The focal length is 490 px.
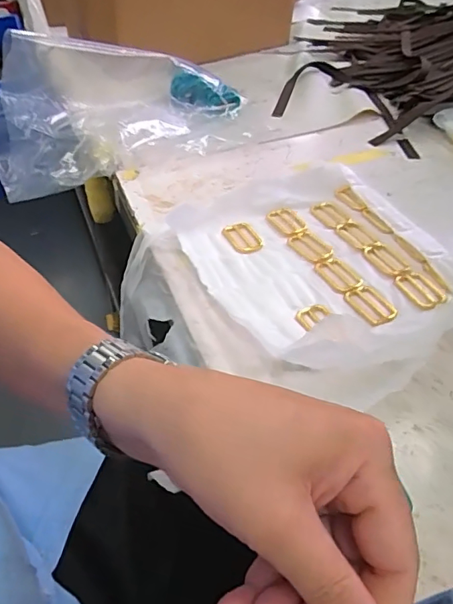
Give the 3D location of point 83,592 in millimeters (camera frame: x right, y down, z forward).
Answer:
(-107, 216, 350)

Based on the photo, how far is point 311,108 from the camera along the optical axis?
2.484 feet

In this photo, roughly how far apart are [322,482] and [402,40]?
38.93 inches

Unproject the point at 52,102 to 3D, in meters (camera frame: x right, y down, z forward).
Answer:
(-0.209, -0.239, 0.567)

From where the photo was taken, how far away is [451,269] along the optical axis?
19.13 inches

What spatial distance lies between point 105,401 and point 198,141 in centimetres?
48.5

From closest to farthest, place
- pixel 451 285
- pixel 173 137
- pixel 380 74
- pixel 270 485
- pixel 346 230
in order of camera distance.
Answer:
pixel 270 485 → pixel 451 285 → pixel 346 230 → pixel 173 137 → pixel 380 74

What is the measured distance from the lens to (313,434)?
202mm

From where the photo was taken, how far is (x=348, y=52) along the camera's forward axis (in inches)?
35.10

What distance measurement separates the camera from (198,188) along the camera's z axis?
58.8 centimetres

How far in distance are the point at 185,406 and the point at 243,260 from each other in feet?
0.992

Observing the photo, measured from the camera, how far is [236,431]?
196mm

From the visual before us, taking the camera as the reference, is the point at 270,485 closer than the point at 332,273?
Yes

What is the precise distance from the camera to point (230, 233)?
525mm

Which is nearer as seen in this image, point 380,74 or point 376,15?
point 380,74

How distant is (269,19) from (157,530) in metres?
0.866

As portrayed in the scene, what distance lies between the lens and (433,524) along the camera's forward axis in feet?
1.046

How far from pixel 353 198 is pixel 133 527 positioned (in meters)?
0.418

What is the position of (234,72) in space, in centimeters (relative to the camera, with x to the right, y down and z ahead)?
(1.1, -42.0, 90.1)

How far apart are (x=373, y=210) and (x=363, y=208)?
0.011 m

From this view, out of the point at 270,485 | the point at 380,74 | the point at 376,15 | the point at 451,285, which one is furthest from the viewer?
the point at 376,15

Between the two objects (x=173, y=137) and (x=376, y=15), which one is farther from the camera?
(x=376, y=15)

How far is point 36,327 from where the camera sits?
10.56 inches
